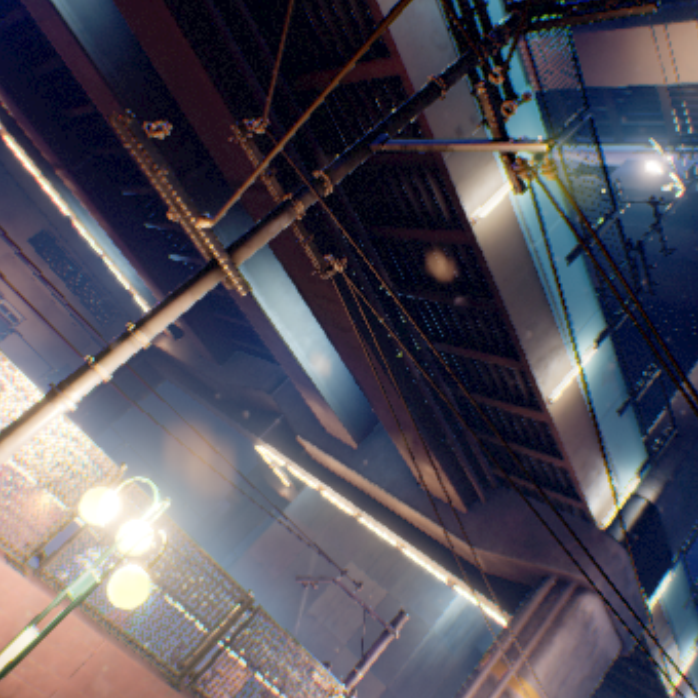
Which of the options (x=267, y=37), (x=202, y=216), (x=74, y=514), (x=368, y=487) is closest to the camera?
(x=202, y=216)

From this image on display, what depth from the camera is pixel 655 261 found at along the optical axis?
29.3 meters

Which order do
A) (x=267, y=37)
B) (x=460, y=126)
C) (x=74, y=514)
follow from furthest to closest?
(x=267, y=37) → (x=460, y=126) → (x=74, y=514)

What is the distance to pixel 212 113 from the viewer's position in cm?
1302

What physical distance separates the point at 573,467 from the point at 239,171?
10.6 meters

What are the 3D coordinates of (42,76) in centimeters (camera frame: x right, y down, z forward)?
(-1162, -1038, 2495)

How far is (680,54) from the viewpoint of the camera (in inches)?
828

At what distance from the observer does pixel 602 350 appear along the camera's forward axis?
51.2 feet

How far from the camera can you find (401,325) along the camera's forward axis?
16.3 metres

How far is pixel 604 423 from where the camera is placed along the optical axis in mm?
16452

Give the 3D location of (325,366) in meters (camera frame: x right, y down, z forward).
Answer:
(-0.76, 0.54, 22.07)

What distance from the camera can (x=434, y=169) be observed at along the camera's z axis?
12245mm

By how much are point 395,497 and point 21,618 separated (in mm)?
15707

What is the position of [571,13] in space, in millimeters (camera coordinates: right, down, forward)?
(2565, -3866, 7302)

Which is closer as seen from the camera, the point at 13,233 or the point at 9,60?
the point at 9,60

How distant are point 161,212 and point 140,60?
1146 centimetres

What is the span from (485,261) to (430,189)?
1798 mm

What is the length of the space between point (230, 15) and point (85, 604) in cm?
1014

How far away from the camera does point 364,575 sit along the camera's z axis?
32.4 m

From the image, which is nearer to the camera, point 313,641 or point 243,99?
point 243,99

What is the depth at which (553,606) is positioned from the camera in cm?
1665

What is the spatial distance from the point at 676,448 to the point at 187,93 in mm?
15804

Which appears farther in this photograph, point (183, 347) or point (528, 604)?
point (183, 347)
